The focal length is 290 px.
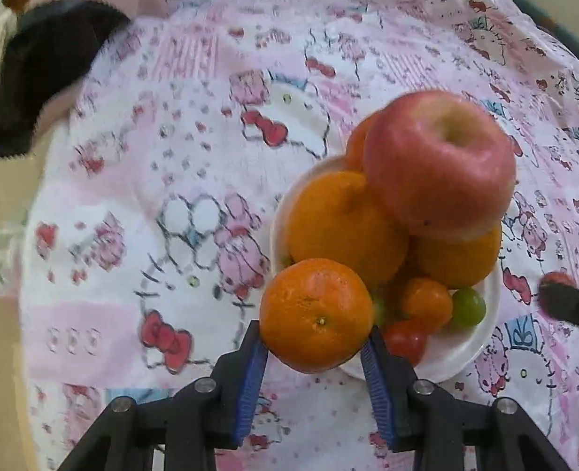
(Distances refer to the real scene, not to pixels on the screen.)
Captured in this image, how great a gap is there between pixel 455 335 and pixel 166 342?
0.695ft

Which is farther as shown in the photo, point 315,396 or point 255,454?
point 315,396

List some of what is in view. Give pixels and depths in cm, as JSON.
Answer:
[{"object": "orange mandarin", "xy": [317, 315], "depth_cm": 9.3}, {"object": "red apple", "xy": [441, 171], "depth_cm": 10.2}, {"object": "pink cartoon-print cloth", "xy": [180, 220], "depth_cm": 21.2}, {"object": "white plate", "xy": [476, 347], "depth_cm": 17.2}]

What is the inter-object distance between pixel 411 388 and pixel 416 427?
14 millimetres

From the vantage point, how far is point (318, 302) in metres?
0.10

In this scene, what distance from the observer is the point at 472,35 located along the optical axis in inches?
18.20

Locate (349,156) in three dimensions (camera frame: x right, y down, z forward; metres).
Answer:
(0.045, -0.061, 0.212)

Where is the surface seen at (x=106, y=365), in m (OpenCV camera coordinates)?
(-0.130, 0.086, 0.156)

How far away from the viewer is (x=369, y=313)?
0.10m

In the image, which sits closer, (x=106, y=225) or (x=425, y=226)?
(x=425, y=226)

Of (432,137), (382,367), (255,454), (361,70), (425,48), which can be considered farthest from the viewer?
(425,48)

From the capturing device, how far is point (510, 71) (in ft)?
1.44

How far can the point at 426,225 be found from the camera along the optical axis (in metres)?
0.12

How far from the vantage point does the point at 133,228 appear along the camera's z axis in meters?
0.20

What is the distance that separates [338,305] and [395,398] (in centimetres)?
3.7

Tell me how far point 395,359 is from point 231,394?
0.06 m

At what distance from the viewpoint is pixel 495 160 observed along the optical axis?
0.331 feet

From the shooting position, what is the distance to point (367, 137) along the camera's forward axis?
5.13 inches
